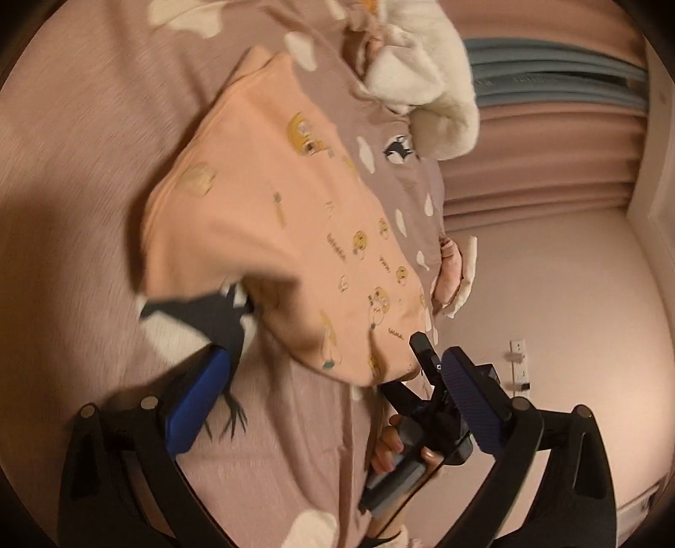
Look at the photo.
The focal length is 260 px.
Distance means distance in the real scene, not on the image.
Quick check: how far is pixel 356,149 from pixel 322,169? Round it. Reply in plain English. A straight line from pixel 356,149 to pixel 322,169 would be 19 centimeters long.
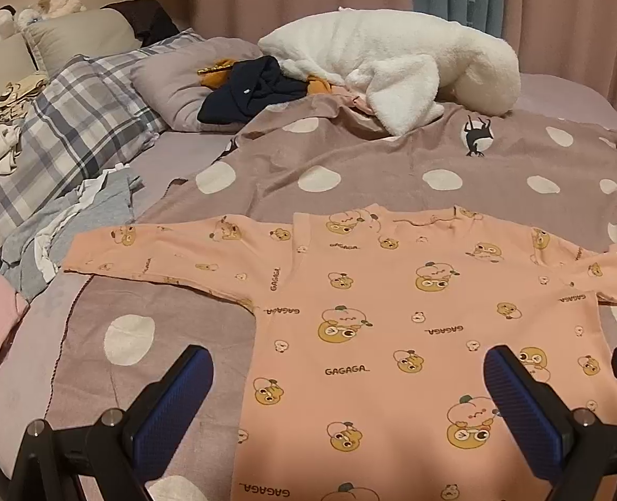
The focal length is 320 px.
Quick check: how far is pixel 84,163 from pixel 111,396? Round it. Reply in plain English. A straight line from pixel 84,163 to pixel 111,396 would be 48 centimeters long.
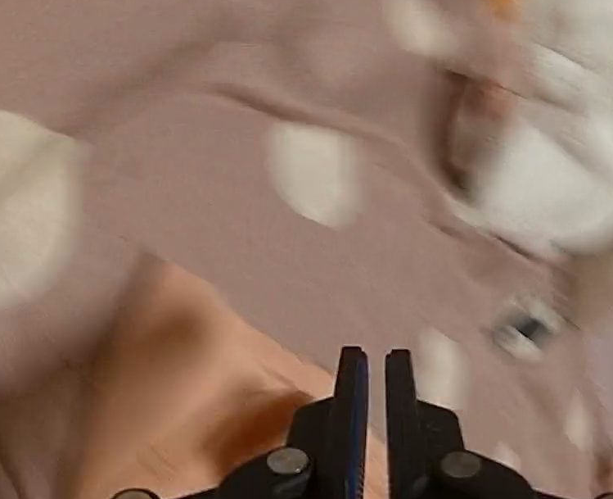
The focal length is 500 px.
Quick check: how far is pixel 433,209 from pixel 132,130? Round it. Reply in plain English. A straight line from pixel 433,209 to pixel 132,130 would be 26 centimeters long.
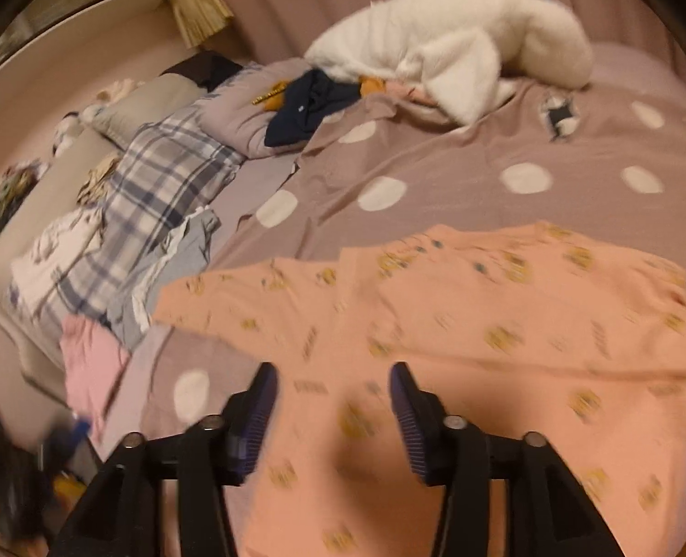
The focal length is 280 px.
Quick check: how far is pixel 181,299 from pixel 482,137? Round it. Reply in plain English. A straight line from pixel 181,299 to pixel 482,137 would be 55 centimeters long.
